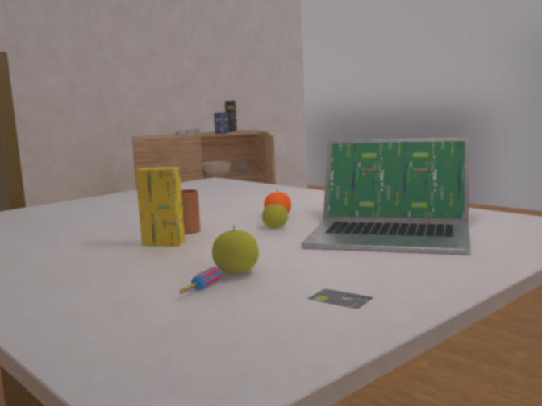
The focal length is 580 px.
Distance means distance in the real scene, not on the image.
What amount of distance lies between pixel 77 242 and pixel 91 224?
192 mm

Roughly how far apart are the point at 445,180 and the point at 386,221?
159 mm

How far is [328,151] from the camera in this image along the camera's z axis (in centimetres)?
141.8

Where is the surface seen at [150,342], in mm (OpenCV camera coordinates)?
(-157, 182, 758)

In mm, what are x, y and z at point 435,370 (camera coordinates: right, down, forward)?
(687, 697, 2434)

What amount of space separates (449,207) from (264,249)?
0.435 meters

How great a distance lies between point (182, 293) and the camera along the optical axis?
91.5 centimetres

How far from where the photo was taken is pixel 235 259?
99.6 cm

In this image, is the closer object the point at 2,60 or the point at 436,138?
the point at 436,138

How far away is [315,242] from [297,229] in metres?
0.182

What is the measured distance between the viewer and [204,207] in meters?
1.679

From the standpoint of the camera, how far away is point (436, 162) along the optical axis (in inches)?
52.60

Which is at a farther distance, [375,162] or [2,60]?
[2,60]

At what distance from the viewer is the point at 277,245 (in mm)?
1221

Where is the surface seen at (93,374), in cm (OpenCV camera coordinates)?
(-20.6, 20.0, 67.7)

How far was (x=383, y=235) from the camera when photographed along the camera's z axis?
1.214m

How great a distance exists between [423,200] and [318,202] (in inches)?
16.00

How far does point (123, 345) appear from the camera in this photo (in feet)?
2.467

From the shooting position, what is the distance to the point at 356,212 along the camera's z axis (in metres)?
1.366

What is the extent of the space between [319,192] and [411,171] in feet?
1.698
